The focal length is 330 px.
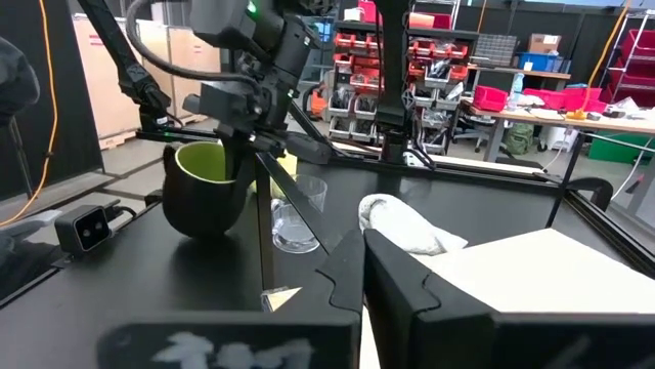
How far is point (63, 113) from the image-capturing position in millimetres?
2165

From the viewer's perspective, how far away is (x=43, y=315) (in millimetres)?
315

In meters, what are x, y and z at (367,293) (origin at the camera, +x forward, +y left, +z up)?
(0.087, -0.010, -0.028)

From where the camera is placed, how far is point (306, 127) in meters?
0.73

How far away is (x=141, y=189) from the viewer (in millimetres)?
2339

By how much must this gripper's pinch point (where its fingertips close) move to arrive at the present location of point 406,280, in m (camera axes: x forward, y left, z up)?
(-0.040, -0.006, -0.001)

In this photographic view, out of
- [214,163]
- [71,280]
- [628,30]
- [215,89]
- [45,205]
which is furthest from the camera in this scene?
[628,30]

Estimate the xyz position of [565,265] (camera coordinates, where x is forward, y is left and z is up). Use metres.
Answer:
(0.367, -0.265, -0.089)

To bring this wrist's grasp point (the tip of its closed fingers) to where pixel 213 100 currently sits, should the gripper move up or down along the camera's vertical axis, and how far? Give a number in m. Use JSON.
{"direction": "up", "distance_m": 0.104}

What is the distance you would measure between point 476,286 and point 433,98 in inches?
81.61

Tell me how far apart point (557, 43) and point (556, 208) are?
417.5cm

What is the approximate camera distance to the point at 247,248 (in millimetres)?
435

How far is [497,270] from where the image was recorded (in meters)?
0.35

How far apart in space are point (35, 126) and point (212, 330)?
8.774 feet

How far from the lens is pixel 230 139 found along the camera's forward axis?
0.38 metres

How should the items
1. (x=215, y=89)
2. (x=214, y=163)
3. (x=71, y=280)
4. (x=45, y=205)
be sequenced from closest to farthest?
(x=215, y=89)
(x=71, y=280)
(x=214, y=163)
(x=45, y=205)

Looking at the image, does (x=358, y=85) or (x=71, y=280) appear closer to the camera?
(x=71, y=280)

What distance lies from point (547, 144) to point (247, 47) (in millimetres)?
4378

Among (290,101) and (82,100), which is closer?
(290,101)

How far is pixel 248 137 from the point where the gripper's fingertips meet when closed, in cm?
28.3

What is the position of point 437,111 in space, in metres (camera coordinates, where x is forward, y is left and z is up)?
(2.295, -0.757, 0.521)

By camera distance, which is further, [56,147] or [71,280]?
[56,147]

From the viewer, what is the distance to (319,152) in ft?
1.18

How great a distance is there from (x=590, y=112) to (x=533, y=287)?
2515 millimetres

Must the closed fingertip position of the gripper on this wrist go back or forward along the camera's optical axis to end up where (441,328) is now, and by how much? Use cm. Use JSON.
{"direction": "back", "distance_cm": 6.1}

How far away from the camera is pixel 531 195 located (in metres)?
0.66

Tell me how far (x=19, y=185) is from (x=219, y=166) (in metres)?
2.30
